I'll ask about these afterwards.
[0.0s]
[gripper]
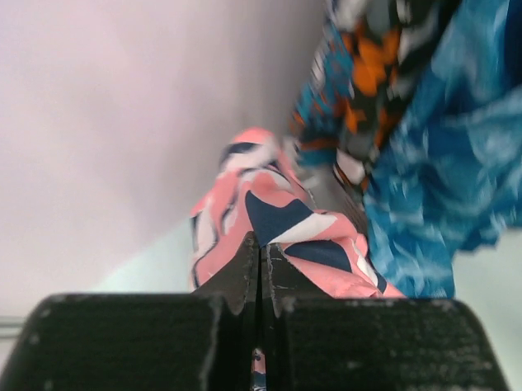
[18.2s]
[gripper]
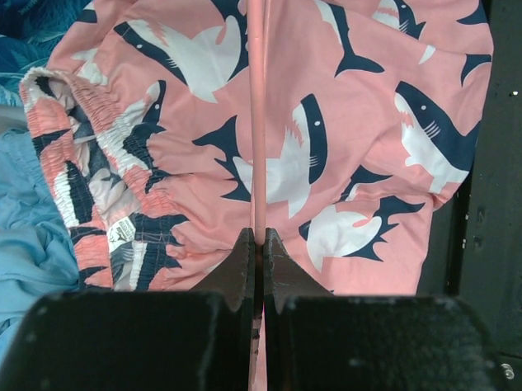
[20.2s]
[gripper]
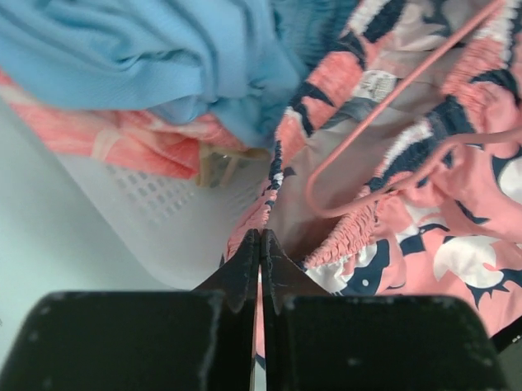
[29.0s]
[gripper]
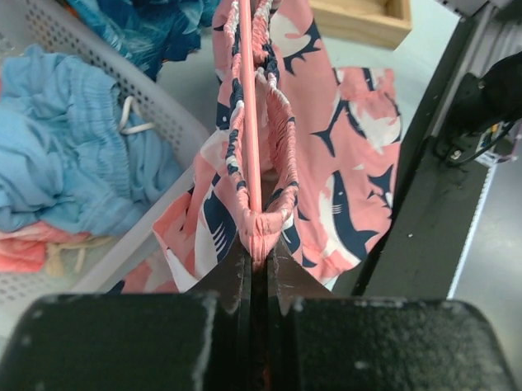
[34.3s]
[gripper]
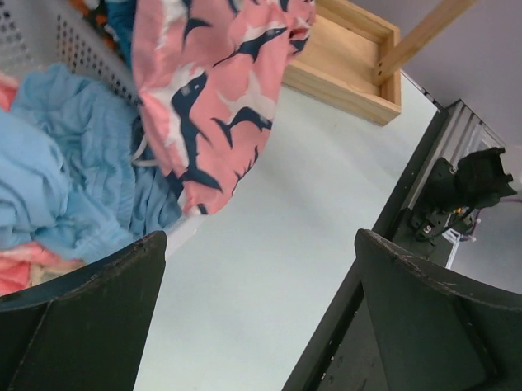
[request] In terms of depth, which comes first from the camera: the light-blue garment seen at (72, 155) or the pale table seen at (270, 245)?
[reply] The light-blue garment.
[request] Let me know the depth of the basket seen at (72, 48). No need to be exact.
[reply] 39 cm.
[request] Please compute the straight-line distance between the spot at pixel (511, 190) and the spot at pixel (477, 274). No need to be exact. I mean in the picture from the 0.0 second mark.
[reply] 13 cm.
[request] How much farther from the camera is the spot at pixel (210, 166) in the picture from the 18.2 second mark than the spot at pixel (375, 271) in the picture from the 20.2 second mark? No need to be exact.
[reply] 8 cm.
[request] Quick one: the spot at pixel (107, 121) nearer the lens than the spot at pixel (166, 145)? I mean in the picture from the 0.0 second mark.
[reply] Yes.
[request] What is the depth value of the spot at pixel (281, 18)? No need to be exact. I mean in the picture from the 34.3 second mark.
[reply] 47 cm.
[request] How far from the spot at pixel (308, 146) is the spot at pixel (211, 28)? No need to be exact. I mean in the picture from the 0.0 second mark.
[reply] 18 cm.
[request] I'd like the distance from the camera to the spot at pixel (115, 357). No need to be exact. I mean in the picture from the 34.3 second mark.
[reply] 10 cm.
